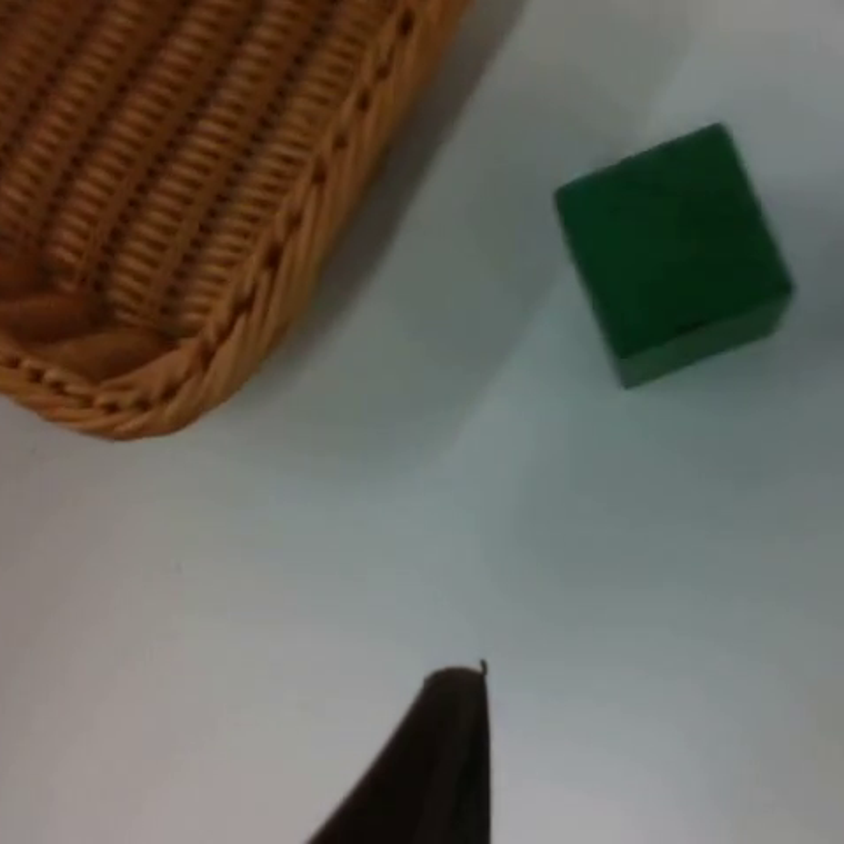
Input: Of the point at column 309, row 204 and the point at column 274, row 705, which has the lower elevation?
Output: the point at column 274, row 705
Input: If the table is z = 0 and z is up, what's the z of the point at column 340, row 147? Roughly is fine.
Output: 6 cm
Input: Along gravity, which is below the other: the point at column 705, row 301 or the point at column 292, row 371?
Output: the point at column 292, row 371
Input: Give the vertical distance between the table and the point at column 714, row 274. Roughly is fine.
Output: 5 cm
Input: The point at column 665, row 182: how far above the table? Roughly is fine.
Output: 5 cm
